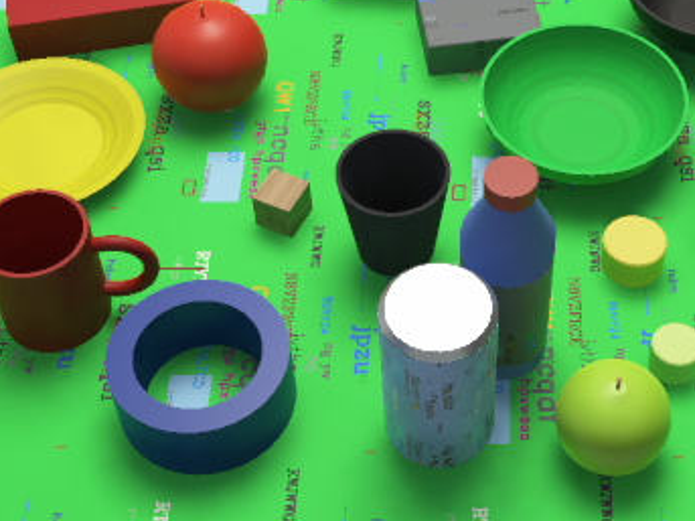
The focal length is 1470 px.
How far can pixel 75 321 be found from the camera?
3.043 feet

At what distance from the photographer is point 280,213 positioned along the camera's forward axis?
3.194 feet

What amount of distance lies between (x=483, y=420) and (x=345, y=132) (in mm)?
278

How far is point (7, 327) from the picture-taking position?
3.101 feet

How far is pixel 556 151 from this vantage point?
1.018m

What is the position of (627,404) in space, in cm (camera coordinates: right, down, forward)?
(15.8, 8.1, 82.4)

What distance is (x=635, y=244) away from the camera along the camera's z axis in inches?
36.93

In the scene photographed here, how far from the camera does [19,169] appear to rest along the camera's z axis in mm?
1034

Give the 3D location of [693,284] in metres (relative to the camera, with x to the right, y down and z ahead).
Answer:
(0.226, 0.016, 0.947)

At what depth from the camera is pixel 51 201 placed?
92.6cm

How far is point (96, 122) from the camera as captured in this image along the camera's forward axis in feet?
3.466
